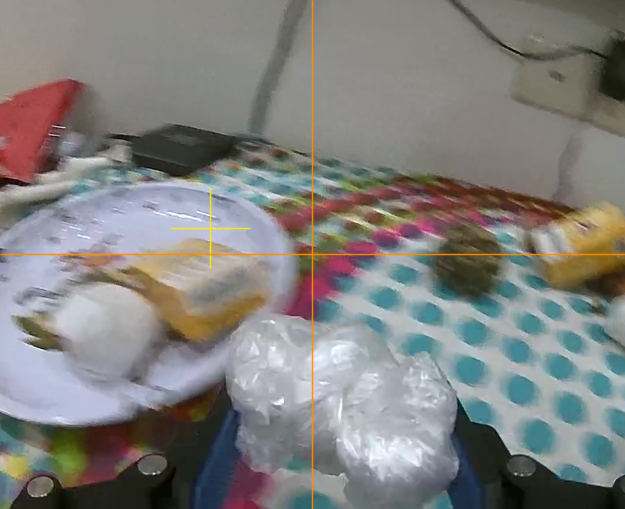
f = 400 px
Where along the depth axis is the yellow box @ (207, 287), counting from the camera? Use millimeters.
190 mm, roughly.
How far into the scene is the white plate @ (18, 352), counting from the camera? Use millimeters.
Close to 201 mm.
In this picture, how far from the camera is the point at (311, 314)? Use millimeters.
Maybe 253 mm.
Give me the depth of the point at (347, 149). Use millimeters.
Approximately 482 mm.
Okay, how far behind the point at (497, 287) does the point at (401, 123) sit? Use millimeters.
About 161 mm.
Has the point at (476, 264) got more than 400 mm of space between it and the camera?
No
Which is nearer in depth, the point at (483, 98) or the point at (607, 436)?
Pretty sure it's the point at (607, 436).
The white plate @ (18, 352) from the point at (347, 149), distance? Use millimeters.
412 mm or so.
